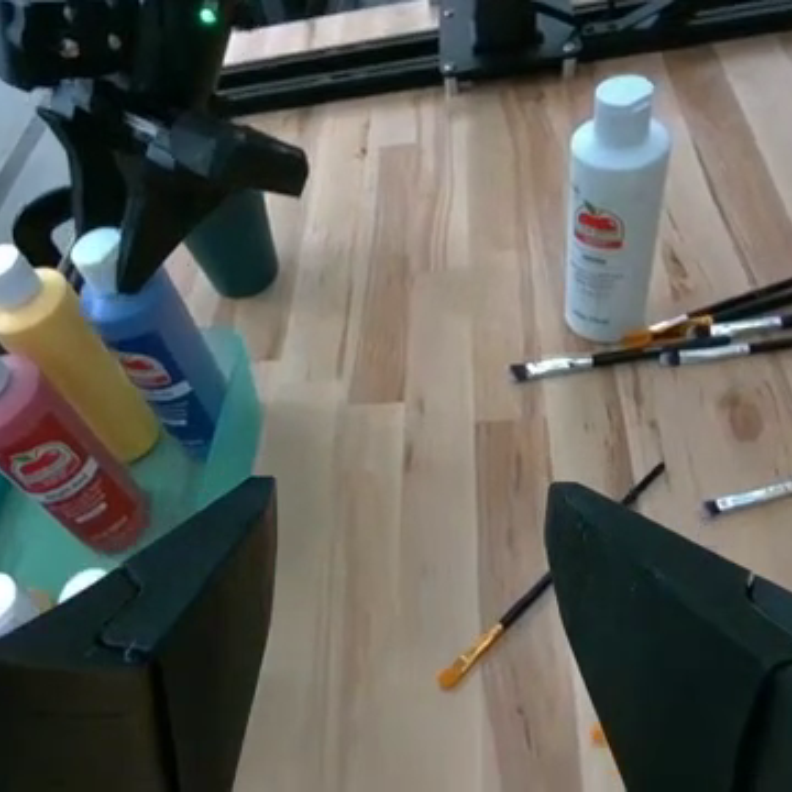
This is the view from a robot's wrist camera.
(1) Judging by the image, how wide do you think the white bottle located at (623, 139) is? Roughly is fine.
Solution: 4 cm
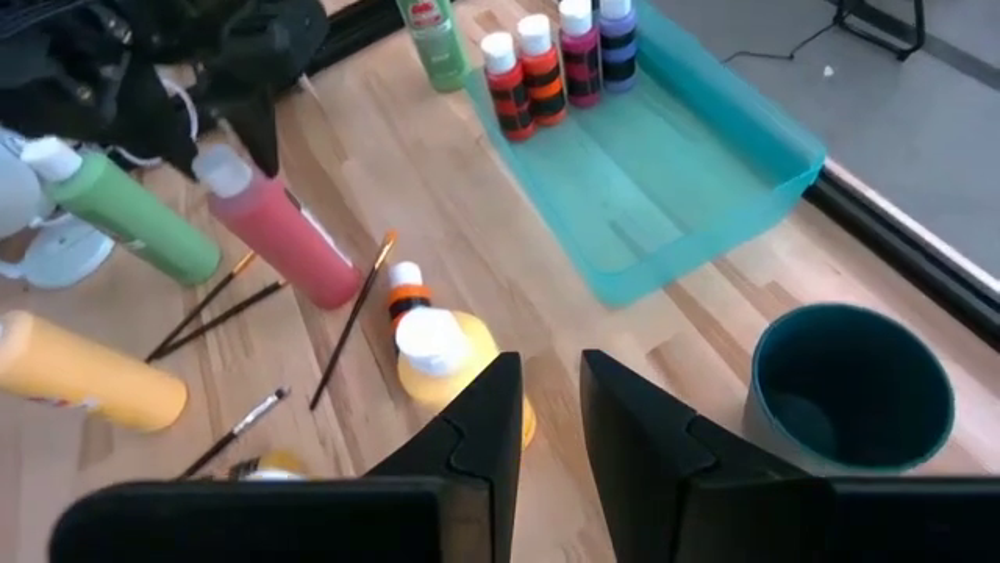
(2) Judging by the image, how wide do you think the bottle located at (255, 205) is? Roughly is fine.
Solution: 5 cm
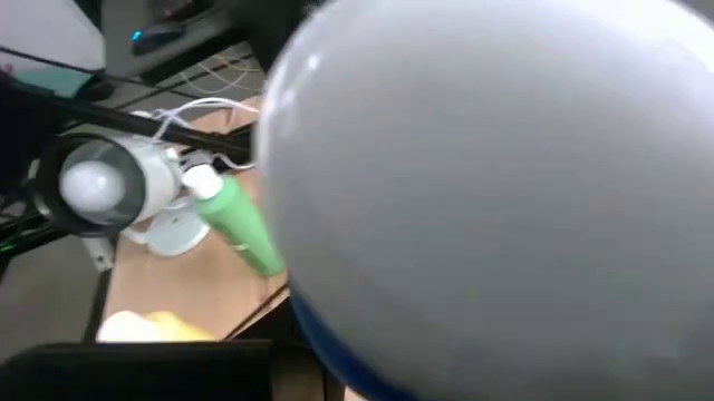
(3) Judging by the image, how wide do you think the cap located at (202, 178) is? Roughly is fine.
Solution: 3 cm
